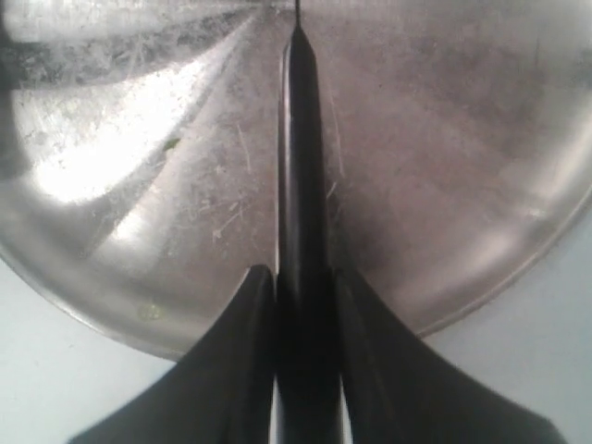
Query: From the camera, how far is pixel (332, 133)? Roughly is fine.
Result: 0.16 m
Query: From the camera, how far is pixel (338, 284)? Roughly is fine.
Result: 0.11 m
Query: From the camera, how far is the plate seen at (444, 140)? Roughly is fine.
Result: 0.16 m
